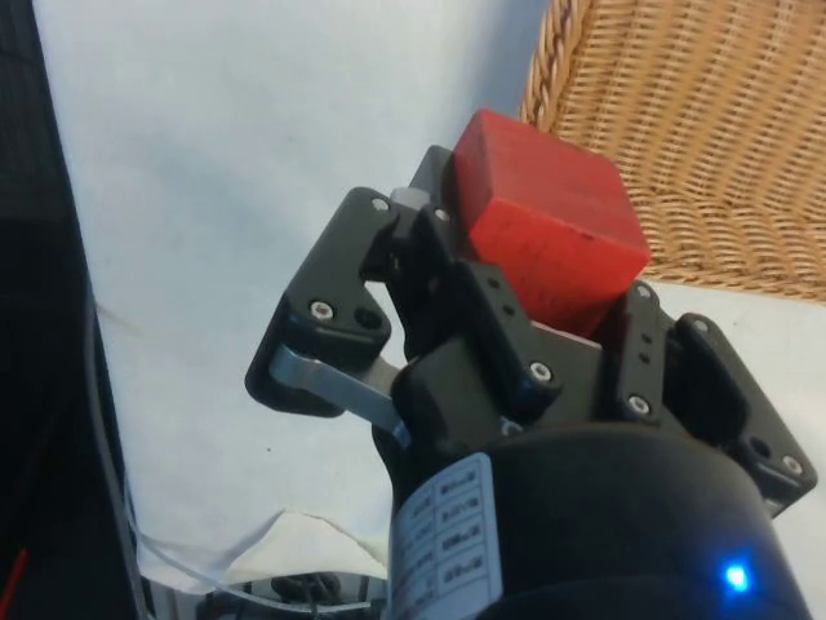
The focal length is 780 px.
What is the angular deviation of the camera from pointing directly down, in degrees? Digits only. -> 41
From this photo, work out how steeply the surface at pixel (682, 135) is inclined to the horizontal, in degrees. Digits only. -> 2
